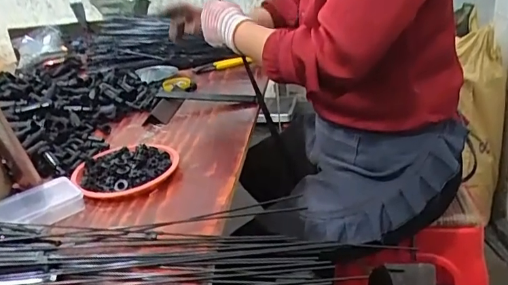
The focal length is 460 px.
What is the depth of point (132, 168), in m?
0.682
